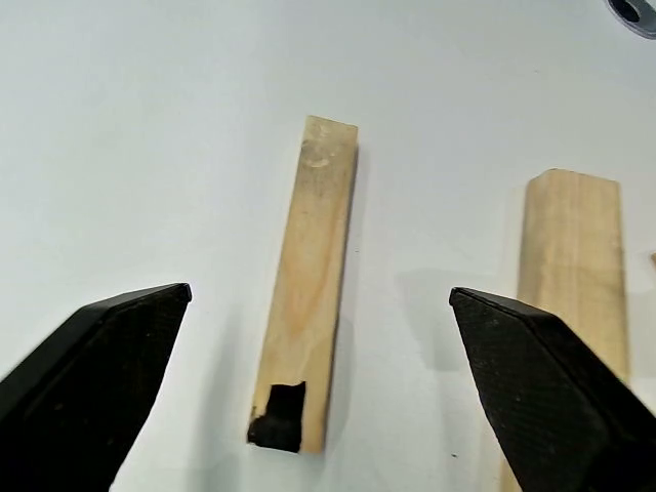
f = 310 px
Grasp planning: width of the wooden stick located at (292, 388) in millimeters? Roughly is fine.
Around 26 mm, I'd say.

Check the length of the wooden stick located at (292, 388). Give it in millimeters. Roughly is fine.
147 mm.

